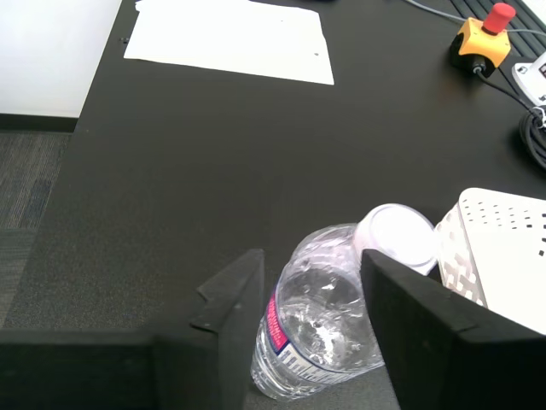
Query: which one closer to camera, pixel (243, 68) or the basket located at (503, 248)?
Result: the basket located at (503, 248)
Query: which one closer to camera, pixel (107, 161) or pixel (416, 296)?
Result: pixel (416, 296)
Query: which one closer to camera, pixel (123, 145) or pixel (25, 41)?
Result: pixel (123, 145)
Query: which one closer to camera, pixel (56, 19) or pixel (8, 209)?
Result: pixel (56, 19)
